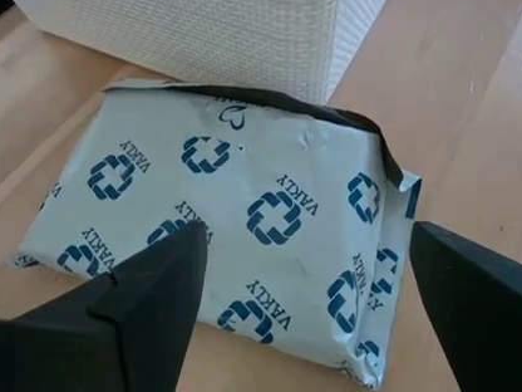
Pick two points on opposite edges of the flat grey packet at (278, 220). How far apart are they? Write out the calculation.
Physical size ≈ 18.4 cm
Edge pixels: (75, 150), (404, 265)
Apparent size = sqrt((404 - 75)^2 + (265 - 150)^2) = 349 px
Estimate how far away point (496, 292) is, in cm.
7.0
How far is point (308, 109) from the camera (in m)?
0.209
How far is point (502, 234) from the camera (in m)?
0.215
